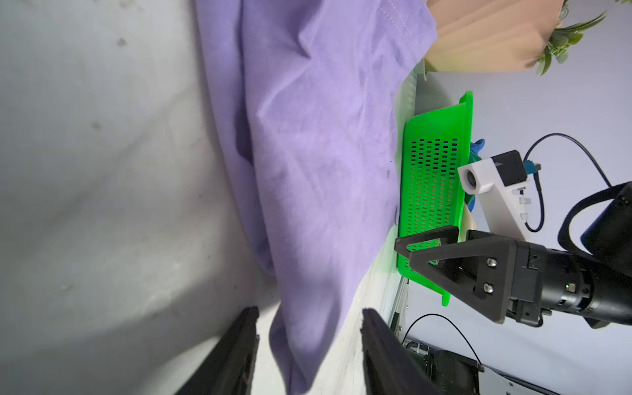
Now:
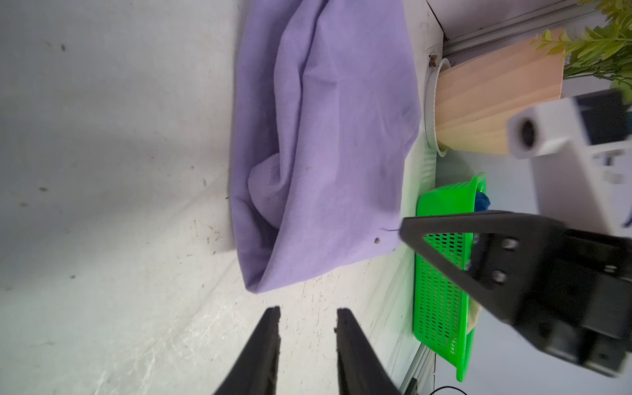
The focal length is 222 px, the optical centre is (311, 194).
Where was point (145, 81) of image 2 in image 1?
out of view
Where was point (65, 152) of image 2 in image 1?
out of view
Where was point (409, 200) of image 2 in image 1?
[400, 123]
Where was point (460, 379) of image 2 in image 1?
[446, 304]
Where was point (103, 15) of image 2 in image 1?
out of view
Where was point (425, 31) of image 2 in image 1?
out of view
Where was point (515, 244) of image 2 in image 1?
moved
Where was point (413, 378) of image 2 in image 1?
[395, 313]
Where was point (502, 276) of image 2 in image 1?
moved
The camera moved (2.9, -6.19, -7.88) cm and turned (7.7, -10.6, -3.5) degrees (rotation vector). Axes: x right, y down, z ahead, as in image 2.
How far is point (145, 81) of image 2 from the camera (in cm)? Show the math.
Match in image 1: out of view, so can't triangulate
Depth by eye: about 10.9 cm
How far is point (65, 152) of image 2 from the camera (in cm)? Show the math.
Match in image 1: out of view, so can't triangulate
Depth by eye: about 9.1 cm
